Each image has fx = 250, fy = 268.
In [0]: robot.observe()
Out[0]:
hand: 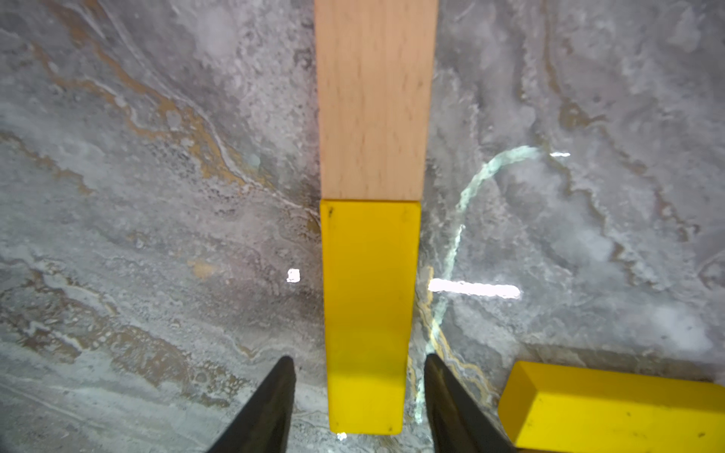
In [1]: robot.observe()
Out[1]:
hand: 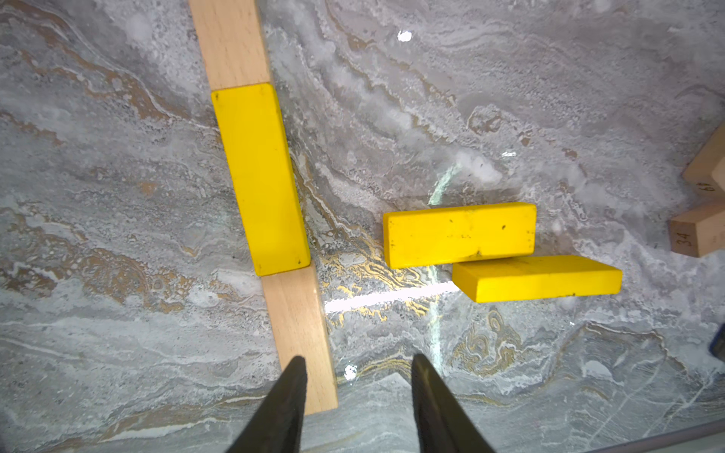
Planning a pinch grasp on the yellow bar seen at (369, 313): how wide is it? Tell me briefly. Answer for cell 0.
About 2.9 cm, judging by the image.
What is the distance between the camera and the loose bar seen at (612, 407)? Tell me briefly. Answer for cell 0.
Estimated at 9.5 cm.
